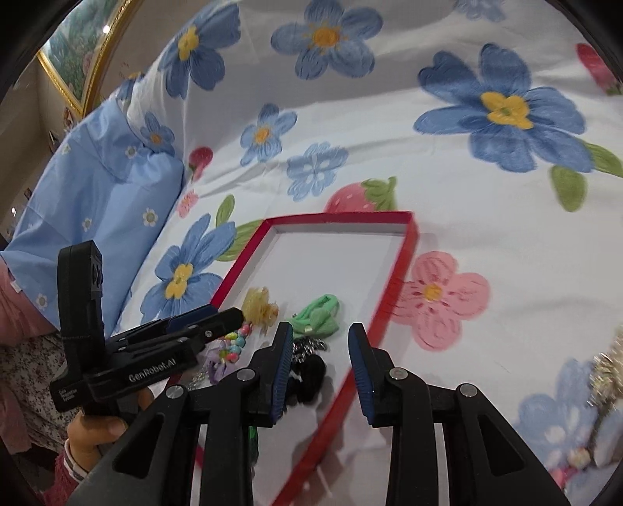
straight-line distance the flowered bedsheet at (389, 129) to the spot at (406, 306) (centimeters):
24.1
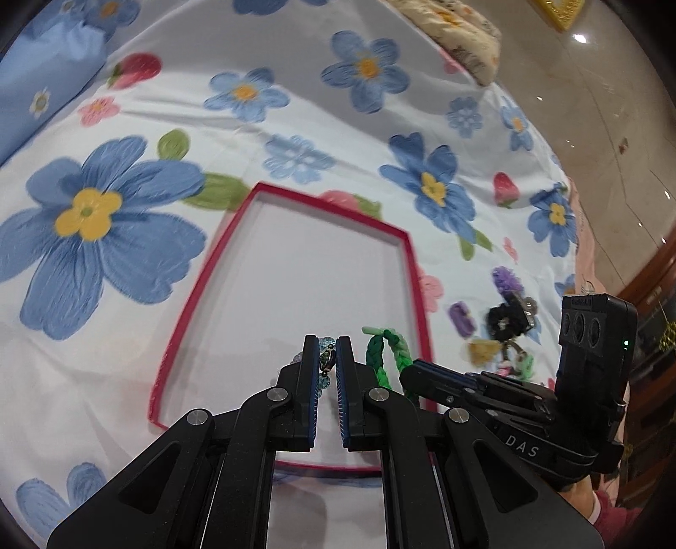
straight-line distance the floral bedsheet at (295, 105) to the spot at (348, 286) (centimeters):
34.1
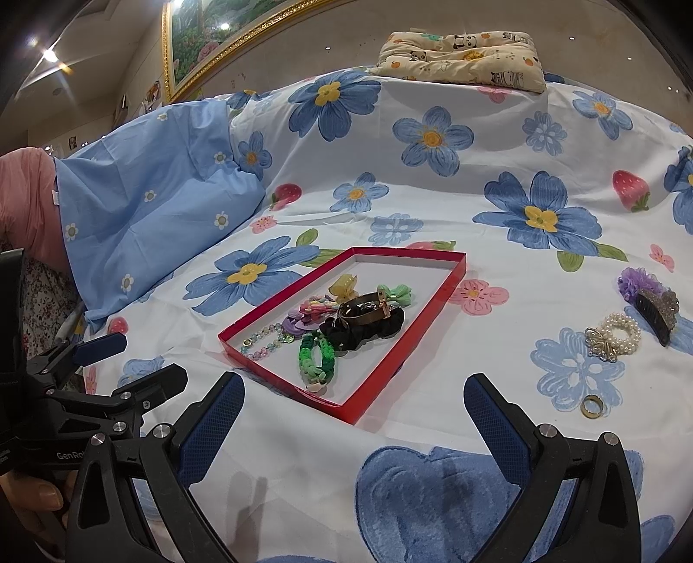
straight-line distance the spot at (368, 425) to the spot at (160, 335) (centimeters):
36.7
